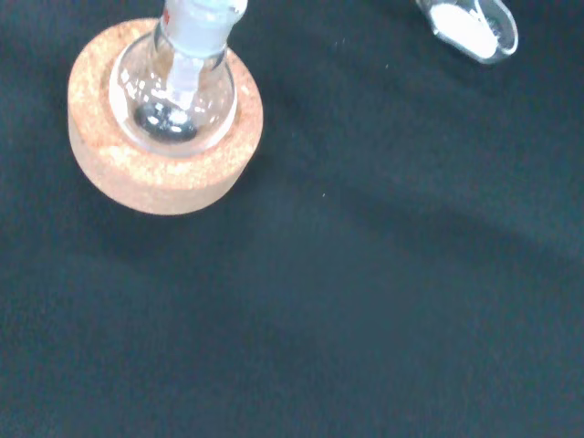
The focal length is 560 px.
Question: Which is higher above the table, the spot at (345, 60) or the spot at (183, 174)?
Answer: The spot at (183, 174).

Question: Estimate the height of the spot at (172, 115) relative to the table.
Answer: 0.043 metres.

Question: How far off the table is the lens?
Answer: 0.235 metres.

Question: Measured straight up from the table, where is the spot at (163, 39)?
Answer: 0.071 metres.

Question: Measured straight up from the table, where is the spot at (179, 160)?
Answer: 0.031 metres.

